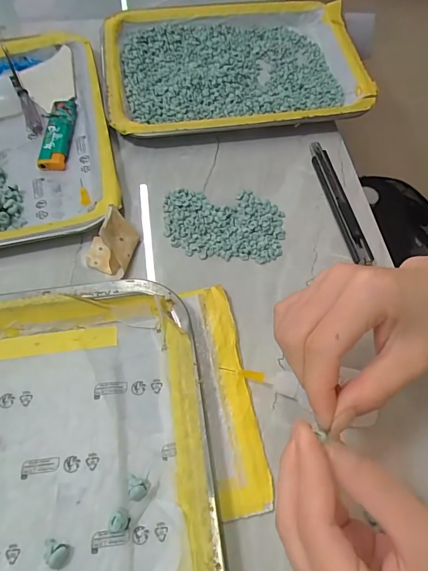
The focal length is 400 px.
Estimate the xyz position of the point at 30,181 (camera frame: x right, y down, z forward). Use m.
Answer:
(-0.167, -0.094, 0.365)

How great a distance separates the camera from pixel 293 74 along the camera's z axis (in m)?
0.436

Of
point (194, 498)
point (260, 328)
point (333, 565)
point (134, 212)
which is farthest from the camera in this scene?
point (134, 212)

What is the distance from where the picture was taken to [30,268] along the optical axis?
1.066 feet

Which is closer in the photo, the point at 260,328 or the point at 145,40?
the point at 260,328

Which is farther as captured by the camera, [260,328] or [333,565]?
[260,328]

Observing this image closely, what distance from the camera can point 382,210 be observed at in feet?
2.643

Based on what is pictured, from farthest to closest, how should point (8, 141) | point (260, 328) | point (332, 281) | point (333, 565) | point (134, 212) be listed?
point (8, 141), point (134, 212), point (260, 328), point (332, 281), point (333, 565)

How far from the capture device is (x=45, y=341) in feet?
0.946

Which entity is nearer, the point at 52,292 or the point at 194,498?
the point at 194,498

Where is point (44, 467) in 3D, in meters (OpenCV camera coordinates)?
(-0.106, 0.114, 0.250)

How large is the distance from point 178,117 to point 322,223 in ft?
0.583

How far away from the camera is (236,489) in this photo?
248 mm

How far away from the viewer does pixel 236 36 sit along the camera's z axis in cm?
47.0

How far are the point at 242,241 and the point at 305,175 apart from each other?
0.103 m

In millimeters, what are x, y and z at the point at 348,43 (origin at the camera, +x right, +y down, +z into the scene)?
(150, -269, 446)

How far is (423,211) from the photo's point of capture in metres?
0.812

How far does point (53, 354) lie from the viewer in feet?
0.931

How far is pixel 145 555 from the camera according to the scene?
0.760 feet

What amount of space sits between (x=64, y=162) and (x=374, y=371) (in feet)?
1.049

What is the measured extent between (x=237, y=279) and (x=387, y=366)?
0.492 feet

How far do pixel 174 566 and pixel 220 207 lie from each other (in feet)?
0.848

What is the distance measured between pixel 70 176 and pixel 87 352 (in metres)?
0.177
